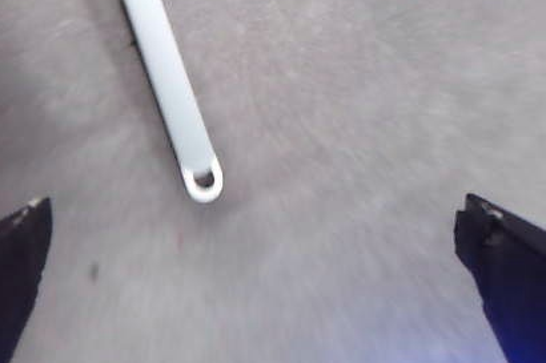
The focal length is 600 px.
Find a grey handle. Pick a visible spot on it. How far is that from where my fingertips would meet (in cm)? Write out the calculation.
Where the fingertips would meet: at (257, 217), depth: about 13.3 cm
Grey handle: at (145, 8), depth: about 32.4 cm
Forward = object depth - fingertip depth = 32.4 - 13.3 = 19.1 cm
Right of the fingertips: about -6.0 cm
Down from the fingertips: about -7.4 cm
Total distance = sqrt(forward^2 + right^2 + down^2) = sqrt(19.1^2 + (-6.0)^2 + (-7.4)^2) = 21.3 cm
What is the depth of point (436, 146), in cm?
37.4
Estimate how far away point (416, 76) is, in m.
0.392
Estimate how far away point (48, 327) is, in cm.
27.0
